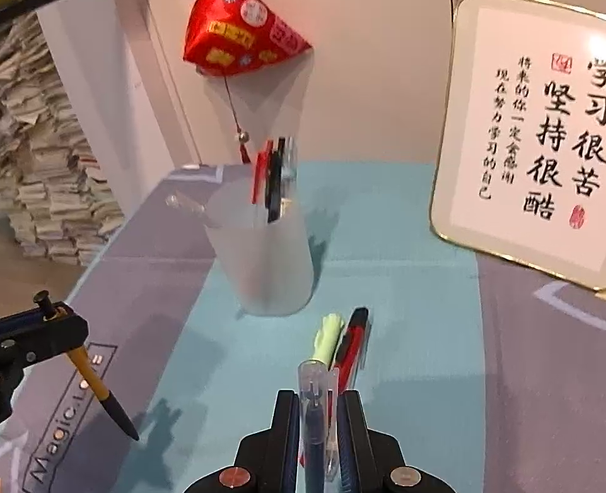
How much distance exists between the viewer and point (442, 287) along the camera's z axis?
0.31 m

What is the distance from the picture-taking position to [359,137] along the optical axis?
27.22 inches

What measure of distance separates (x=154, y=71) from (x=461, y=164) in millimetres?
622

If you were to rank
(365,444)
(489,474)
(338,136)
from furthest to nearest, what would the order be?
(338,136), (489,474), (365,444)

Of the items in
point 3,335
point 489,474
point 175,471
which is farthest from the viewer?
point 175,471

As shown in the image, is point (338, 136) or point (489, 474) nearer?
point (489, 474)

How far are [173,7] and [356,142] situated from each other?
1.427 feet

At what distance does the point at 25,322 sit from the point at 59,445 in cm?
17.6

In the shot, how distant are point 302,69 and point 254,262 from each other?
1.555 ft

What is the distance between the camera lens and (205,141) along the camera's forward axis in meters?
0.80

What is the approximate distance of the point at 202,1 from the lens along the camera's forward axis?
0.50m

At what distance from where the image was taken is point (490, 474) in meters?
0.19

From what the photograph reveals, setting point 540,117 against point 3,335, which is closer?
point 3,335

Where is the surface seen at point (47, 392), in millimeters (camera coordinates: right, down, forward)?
(-250, 131, 297)

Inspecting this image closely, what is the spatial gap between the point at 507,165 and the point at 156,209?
1.376 feet

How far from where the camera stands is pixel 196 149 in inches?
32.14

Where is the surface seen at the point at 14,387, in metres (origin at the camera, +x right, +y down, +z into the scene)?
(-0.118, 0.052, 0.118)

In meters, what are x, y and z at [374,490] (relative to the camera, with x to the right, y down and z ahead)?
(0.015, 0.050, 0.068)

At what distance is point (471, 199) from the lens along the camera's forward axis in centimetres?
32.8

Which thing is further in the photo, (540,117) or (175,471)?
(540,117)

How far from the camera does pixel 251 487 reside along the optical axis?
0.07m

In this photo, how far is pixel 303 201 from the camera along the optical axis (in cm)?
44.5

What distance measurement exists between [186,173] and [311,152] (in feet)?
0.90
